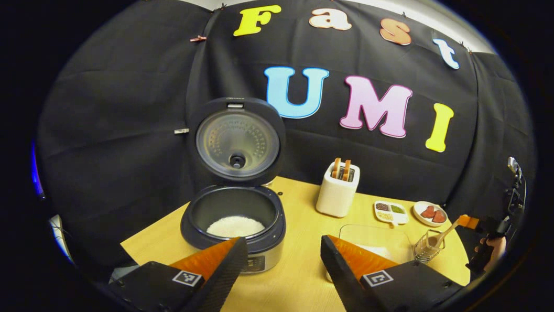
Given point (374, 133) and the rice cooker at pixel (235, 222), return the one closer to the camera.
The rice cooker at pixel (235, 222) is closer to the camera.
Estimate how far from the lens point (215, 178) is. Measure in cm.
44.1 cm or so.
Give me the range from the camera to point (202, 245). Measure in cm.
About 24.7 cm from the camera.
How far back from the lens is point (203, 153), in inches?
That's 16.2 in.
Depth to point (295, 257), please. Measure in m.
It's about 0.378 m away.
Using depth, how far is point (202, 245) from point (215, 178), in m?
About 0.229 m.
